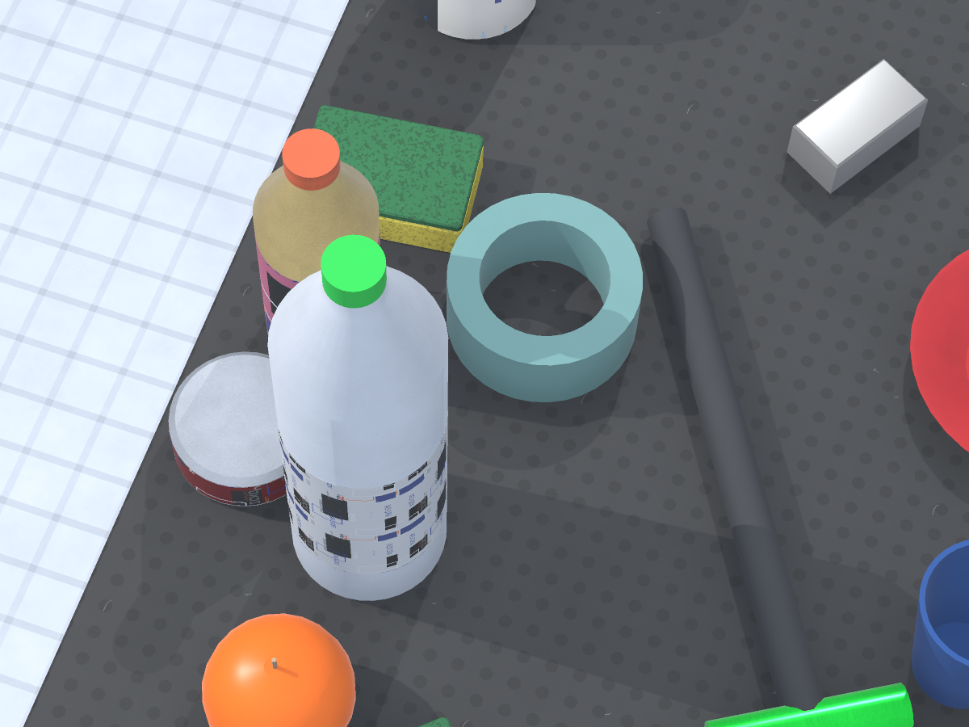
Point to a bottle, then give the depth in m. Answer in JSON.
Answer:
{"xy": [362, 422], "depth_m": 1.216}

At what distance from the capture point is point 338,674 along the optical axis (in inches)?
52.68

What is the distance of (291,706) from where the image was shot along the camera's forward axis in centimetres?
132.1

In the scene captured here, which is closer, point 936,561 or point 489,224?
point 936,561

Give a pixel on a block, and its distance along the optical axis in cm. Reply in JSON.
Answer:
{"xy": [857, 126], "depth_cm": 153.2}

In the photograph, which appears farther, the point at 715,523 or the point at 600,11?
the point at 600,11

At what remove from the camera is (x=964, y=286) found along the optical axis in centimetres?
150.4

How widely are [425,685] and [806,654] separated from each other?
0.210m

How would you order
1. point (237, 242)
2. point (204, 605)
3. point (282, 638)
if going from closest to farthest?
point (282, 638)
point (204, 605)
point (237, 242)

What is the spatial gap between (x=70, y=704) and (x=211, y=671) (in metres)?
0.101

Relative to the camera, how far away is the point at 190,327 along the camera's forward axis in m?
2.318

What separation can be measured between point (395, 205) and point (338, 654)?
29.2 centimetres

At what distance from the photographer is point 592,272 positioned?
150.7cm

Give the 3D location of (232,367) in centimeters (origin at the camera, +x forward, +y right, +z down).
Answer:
(144.9, -14.4, 0.3)

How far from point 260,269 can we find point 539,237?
0.594 feet

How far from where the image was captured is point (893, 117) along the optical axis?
153.6 centimetres

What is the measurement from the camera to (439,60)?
158.7 cm

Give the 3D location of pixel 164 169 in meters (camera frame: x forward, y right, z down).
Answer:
(2.393, -0.302, -0.183)

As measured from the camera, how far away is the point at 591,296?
1513 mm
